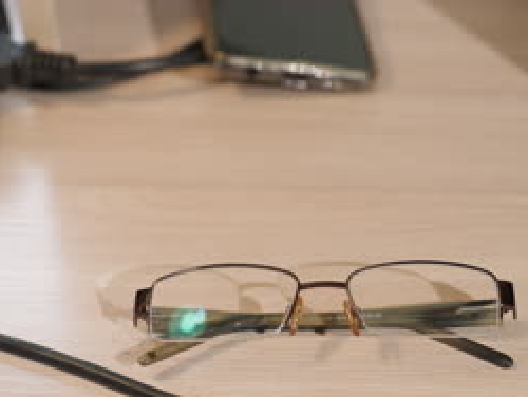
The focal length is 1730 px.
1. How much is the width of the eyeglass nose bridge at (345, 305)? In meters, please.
0.020 meters or so.
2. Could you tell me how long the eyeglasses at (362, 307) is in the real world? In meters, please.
around 0.137 meters
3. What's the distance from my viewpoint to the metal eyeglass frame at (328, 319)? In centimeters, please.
61.5 centimeters or so.
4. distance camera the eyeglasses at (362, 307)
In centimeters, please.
The eyeglasses at (362, 307) sits about 62.1 centimeters away.
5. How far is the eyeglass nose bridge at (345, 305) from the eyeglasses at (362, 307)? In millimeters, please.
It's about 7 millimeters.
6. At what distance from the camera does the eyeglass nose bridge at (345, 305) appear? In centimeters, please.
About 61.7 centimeters from the camera.
